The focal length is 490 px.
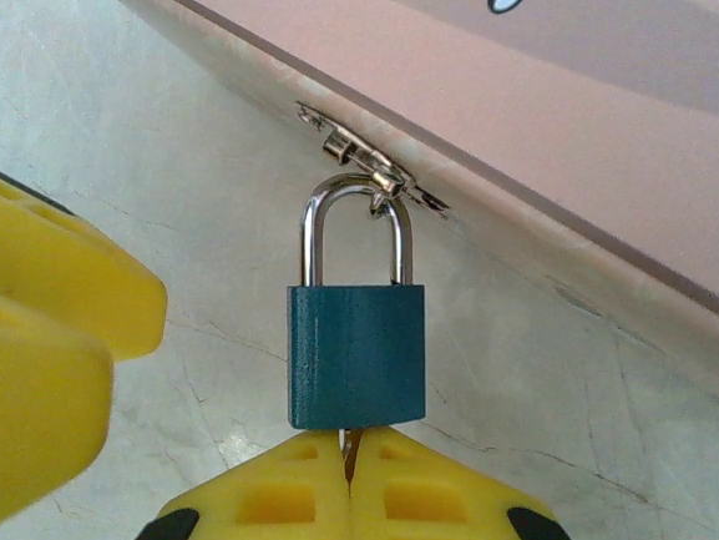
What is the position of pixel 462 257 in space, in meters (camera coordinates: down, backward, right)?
(-0.004, -0.140, 0.029)

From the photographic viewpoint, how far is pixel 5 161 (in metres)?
0.222

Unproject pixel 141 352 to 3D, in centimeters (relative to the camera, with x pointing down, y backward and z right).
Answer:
(1.7, -10.0, -4.5)

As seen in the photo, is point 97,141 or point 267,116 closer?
point 267,116

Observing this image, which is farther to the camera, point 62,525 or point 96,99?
point 96,99

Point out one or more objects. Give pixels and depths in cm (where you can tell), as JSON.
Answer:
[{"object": "hasp", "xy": [368, 168]}, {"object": "padlock", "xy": [358, 356], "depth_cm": 8.3}, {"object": "key", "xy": [347, 442], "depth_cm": 8.5}]

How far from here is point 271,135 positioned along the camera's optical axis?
0.170 m

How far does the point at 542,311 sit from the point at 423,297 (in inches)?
2.16

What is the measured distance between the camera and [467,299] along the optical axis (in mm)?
138

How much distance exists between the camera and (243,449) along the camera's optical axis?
0.156 meters

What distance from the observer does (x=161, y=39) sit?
7.70 inches

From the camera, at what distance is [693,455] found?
4.49 inches

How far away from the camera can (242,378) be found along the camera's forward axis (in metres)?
0.160

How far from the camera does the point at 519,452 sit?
12.7 centimetres

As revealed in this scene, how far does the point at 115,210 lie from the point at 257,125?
70 millimetres

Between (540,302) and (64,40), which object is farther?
(64,40)

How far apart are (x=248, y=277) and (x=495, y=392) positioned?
0.086 metres
